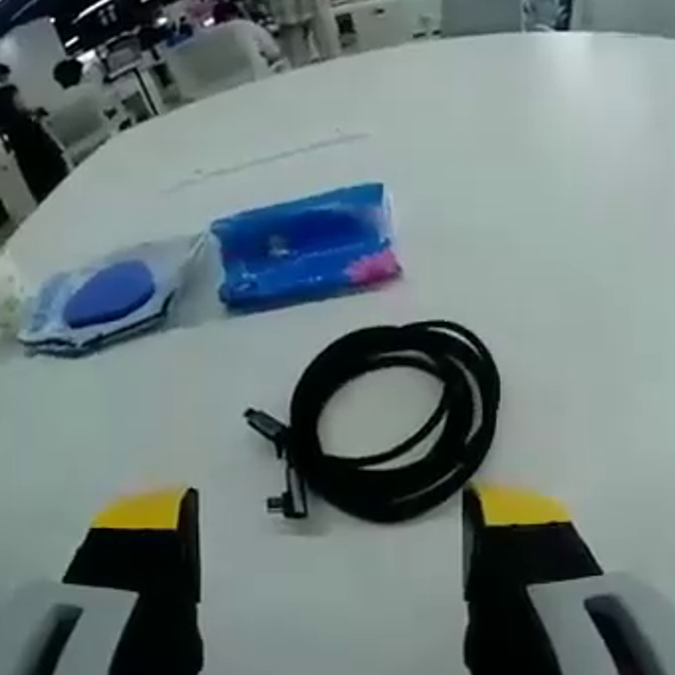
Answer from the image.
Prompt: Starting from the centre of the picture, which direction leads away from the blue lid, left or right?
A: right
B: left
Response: A

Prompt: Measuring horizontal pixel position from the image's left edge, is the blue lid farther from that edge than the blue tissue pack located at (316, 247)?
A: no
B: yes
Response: A

